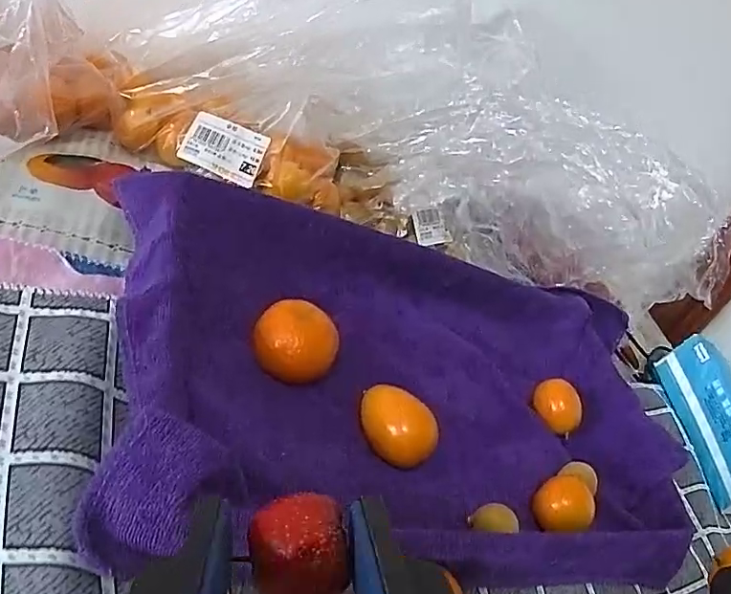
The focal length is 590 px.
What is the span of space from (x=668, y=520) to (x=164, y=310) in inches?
12.82

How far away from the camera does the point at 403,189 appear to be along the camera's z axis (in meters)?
0.40

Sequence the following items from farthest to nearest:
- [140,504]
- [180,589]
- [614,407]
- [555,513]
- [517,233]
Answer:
[517,233]
[614,407]
[555,513]
[140,504]
[180,589]

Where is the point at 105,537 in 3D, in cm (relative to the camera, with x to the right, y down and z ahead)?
(-8.3, 7.6, 16.4)

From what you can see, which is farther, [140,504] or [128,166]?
[128,166]

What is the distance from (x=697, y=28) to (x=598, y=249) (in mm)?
295

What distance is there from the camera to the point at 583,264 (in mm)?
471

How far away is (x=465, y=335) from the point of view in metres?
0.39

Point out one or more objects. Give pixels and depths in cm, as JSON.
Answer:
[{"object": "red fruit", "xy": [299, 548], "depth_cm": 10.2}]

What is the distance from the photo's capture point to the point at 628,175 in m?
0.36

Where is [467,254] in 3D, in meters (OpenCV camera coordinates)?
(0.075, -0.031, 0.428)

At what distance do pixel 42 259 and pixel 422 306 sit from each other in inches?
9.23

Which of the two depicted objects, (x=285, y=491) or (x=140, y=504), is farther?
(x=285, y=491)

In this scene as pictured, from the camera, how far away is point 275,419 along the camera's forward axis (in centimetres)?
25.3

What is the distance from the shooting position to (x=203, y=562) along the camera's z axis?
0.276ft

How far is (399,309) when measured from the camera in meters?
0.37

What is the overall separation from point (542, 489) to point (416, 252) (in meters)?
0.17

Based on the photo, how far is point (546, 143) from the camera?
405 millimetres
